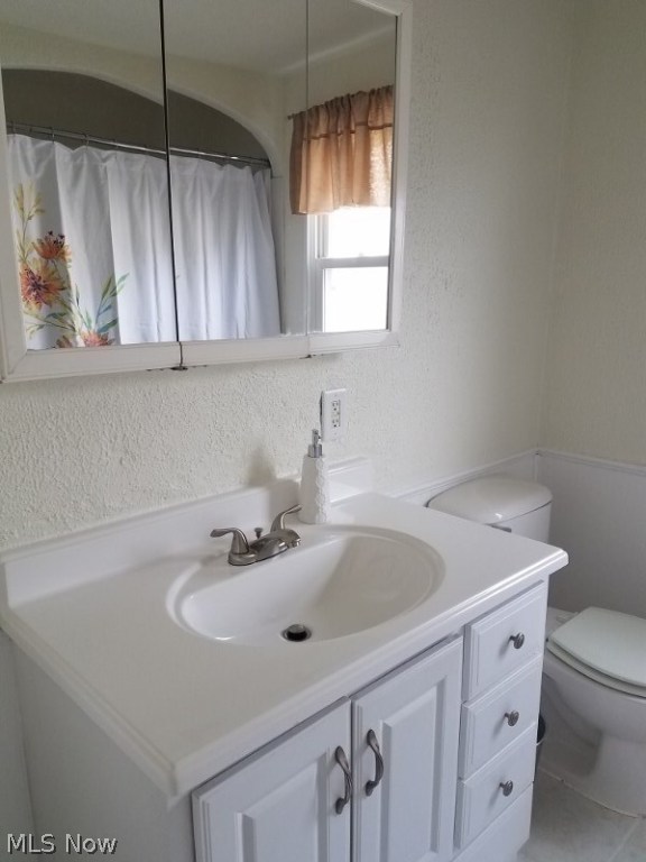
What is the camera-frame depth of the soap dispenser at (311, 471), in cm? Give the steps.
Edge pixels: (316, 429), (313, 525)
True span across the view ≈ 22.1 cm
Span in the image = √((316 - 313)² + (525 - 429)²) = 96 px
Focal length ≈ 650 px
Distance from the camera = focal length · true span / span in the image = 650 · 22.1 / 96 = 149.6 cm
